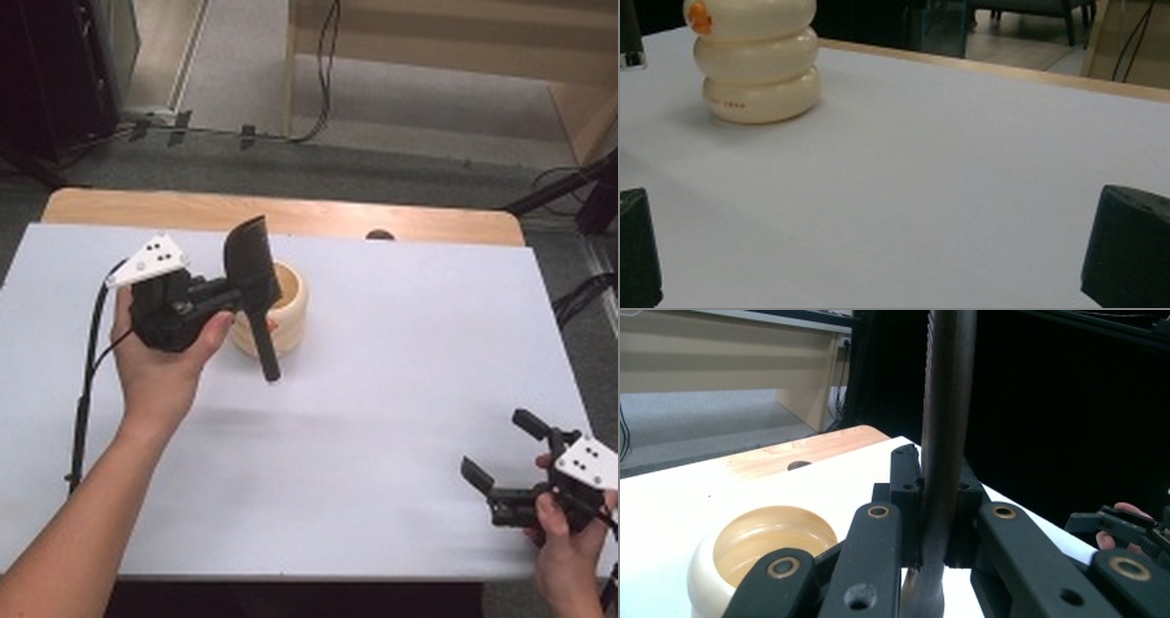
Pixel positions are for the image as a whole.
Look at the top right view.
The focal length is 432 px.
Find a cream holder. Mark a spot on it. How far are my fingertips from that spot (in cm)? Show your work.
Where the fingertips would meet: at (873, 243), depth ~ 11.2 cm
Cream holder: at (756, 48), depth ~ 32.4 cm
Forward = object depth - fingertip depth = 32.4 - 11.2 = 21.2 cm
Right of the fingertips ~ -7.1 cm
Down from the fingertips ~ -13.1 cm
Distance = sqrt(forward**2 + right**2 + down**2) = sqrt(21.2**2 + (-7.1)**2 + (-13.1)**2) = 25.9 cm
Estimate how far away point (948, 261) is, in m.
0.212
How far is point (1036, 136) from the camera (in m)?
0.319
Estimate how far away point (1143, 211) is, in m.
0.078
